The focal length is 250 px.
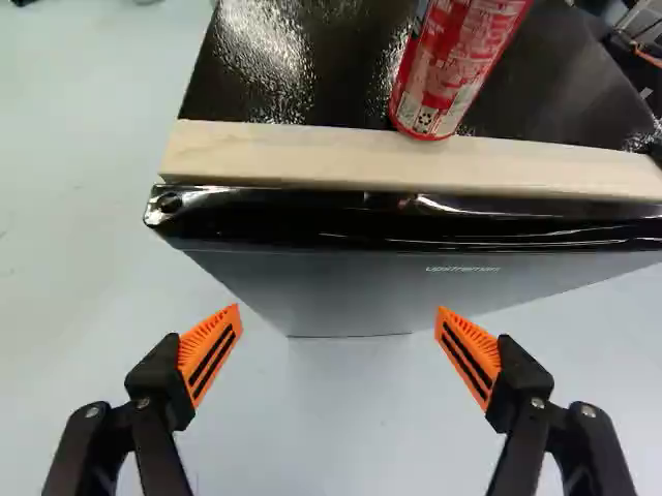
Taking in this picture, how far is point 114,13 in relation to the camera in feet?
4.896

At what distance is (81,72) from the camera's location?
125.8 cm

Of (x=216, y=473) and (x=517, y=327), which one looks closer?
(x=216, y=473)

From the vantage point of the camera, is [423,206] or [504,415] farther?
[423,206]

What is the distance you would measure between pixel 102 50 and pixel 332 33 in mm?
1989

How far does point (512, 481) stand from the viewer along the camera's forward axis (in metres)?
0.076

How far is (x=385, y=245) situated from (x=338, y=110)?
0.406 feet

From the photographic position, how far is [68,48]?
52.35 inches

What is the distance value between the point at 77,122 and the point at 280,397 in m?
1.555

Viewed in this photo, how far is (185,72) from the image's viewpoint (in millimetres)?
1331

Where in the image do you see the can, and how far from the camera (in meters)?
(456, 73), 0.147 meters

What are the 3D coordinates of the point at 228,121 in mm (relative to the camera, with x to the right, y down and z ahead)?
(-89, -109, 195)

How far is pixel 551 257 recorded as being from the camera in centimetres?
21.5

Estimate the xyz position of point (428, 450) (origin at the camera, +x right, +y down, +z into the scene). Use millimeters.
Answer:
(283, 611, 775)

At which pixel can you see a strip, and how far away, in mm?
(310, 154), 190 mm

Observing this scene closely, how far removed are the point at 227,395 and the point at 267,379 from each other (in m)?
0.127

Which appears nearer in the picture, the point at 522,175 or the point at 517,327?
the point at 522,175

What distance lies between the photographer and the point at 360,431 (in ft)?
2.540

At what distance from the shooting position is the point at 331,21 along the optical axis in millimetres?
259
